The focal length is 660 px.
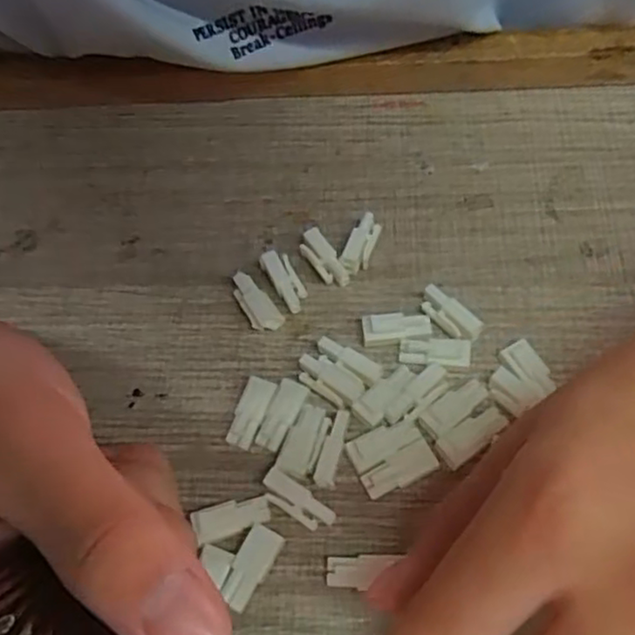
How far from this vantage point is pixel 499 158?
283 millimetres

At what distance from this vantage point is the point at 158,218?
0.285 m

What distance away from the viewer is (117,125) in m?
0.314

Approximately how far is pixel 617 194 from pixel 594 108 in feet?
0.161

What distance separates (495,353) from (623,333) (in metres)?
0.047

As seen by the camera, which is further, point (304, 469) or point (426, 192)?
point (426, 192)

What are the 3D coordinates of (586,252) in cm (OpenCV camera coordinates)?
(10.5, -2.5, 25.6)

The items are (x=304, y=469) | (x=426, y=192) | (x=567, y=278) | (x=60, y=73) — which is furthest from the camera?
(x=60, y=73)

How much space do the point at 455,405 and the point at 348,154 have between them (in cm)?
12.8

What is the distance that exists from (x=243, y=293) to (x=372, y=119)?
110 mm

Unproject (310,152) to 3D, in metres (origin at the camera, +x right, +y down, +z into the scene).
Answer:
(-0.003, -0.074, 0.295)

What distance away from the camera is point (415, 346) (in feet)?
0.773

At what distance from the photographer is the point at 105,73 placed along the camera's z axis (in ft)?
1.009

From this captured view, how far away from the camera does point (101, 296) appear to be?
0.267 m

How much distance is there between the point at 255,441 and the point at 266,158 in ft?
0.435

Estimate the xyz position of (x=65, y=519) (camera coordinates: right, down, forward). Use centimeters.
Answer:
(-4.8, 3.9, 12.6)

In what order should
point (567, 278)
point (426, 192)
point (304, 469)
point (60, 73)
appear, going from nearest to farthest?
point (304, 469) → point (567, 278) → point (426, 192) → point (60, 73)

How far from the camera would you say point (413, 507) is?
0.216m

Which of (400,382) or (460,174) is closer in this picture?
(400,382)

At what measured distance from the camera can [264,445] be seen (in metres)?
0.229

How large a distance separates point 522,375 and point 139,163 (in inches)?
7.59

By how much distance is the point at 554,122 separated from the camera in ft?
0.951
